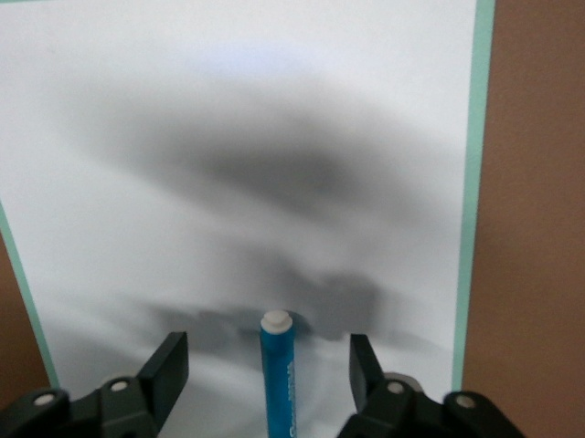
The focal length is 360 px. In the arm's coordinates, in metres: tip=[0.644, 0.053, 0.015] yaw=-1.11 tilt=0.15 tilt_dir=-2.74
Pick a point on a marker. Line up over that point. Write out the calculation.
Marker: at (279, 380)
Where the gripper would land: (271, 345)
Error right in the picture ~ 0.003 m
Error up in the picture ~ -0.021 m
Picture right, in the arm's axes = (cos(yaw), sin(yaw)) = (cos(-1.11), sin(-1.11)) = (0.445, -0.896)
Picture up, in the arm's axes = (-sin(yaw), cos(yaw)) = (0.896, 0.445)
Move = error right * picture right + error up * picture up = 0.003 * (0.445, -0.896) + (-0.021) * (0.896, 0.445) = (-0.017, -0.012) m
Target = tip + move = (0.644, 0.053) + (-0.017, -0.012) = (0.627, 0.041) m
Distance to move = sqrt((-0.017)**2 + (-0.012)**2) = 0.021 m
Lined up already (within 0.02 m)? 0.021 >= 0.02, so no
